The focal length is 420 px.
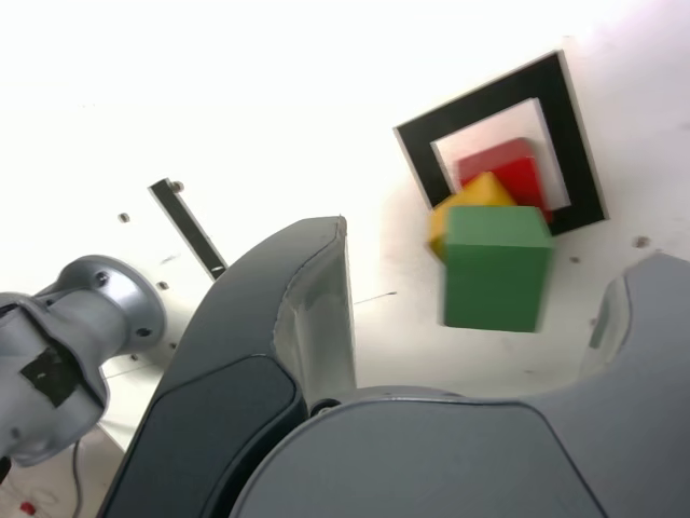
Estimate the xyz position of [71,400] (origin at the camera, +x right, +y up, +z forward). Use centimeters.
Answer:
(-20.3, -10.6, 31.3)

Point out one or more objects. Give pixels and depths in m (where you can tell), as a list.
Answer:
- yellow cube (484, 191): 0.215 m
- red cube (507, 174): 0.225 m
- green cube (495, 269)

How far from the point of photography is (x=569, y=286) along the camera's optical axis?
0.285 m

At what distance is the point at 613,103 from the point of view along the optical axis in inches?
9.00

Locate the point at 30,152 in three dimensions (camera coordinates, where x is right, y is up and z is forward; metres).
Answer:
(-0.250, 0.086, 0.334)

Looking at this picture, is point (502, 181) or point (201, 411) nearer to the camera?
point (201, 411)

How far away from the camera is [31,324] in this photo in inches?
11.89

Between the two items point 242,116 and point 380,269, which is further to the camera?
point 380,269

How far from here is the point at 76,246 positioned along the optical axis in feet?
1.221

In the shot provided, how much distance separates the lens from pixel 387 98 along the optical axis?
25.4cm

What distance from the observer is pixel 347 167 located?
0.281 metres

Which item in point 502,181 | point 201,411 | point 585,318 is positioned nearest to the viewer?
point 201,411

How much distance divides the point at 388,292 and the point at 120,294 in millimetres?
232

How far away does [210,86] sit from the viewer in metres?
0.275

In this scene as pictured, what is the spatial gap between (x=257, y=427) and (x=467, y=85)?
233 mm

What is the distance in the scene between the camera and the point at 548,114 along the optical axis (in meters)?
0.238

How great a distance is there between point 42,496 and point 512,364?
8.781ft

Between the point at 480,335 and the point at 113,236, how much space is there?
0.312 m
